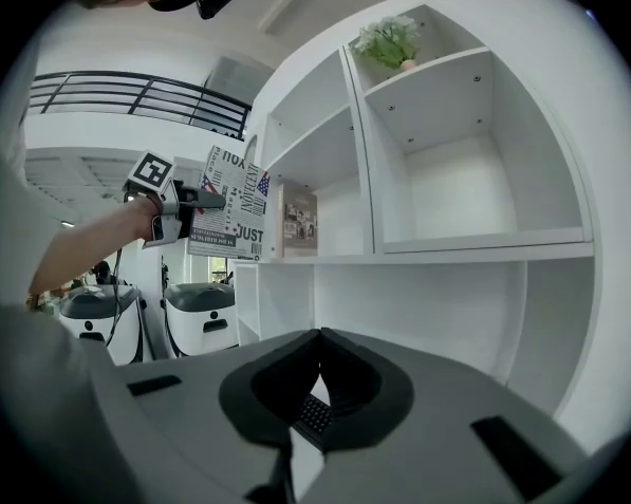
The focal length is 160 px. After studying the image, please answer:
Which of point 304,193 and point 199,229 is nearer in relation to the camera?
point 199,229

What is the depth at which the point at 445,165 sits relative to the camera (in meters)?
0.31

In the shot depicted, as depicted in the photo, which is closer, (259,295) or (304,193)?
(259,295)

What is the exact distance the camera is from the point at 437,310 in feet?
1.09

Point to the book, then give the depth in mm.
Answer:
(232, 201), 339 mm

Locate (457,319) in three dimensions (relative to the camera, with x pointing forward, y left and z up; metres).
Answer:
(0.294, -0.346, -0.167)

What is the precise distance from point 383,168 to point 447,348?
17.91 inches

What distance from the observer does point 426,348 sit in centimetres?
34.0

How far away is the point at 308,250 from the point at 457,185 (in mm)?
517

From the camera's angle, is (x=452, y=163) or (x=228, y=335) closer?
(x=452, y=163)

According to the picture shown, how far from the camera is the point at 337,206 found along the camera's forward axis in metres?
0.57

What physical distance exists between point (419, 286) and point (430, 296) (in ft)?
0.13

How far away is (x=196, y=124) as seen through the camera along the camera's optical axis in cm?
145.2

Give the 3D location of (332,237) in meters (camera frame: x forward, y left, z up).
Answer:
(0.590, -0.063, 0.055)

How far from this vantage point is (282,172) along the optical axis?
1.702 feet

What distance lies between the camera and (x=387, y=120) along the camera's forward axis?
27.3 centimetres

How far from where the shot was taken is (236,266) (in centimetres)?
69.3

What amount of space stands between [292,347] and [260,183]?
0.42 m
